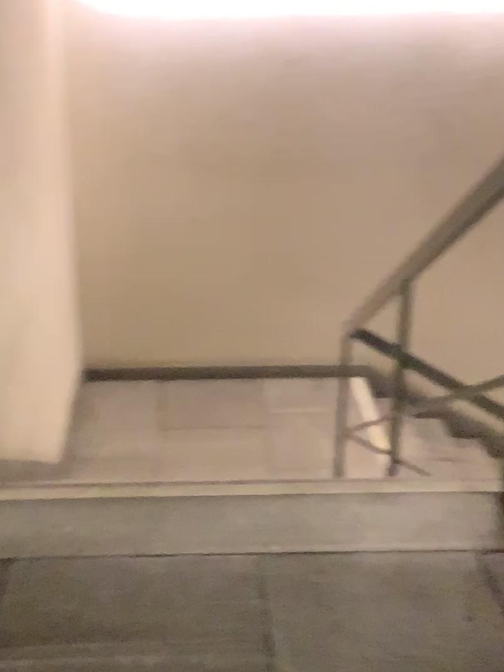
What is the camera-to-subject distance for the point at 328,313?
11.9ft

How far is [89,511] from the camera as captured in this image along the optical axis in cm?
240

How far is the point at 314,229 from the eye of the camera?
11.7 ft

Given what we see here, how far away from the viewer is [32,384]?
3.52 meters

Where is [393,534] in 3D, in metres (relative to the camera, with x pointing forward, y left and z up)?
(2.35, -0.33, -0.46)

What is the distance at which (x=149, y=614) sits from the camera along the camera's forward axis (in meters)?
2.06

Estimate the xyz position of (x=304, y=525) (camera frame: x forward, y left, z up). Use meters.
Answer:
(2.38, -0.13, -0.45)

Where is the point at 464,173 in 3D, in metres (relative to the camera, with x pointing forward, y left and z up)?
(2.81, -0.58, 0.45)

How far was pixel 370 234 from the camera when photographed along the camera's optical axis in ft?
11.5

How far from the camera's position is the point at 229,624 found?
80.1 inches

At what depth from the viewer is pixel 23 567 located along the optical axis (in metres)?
2.20

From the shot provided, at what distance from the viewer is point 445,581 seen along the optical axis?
85.7 inches
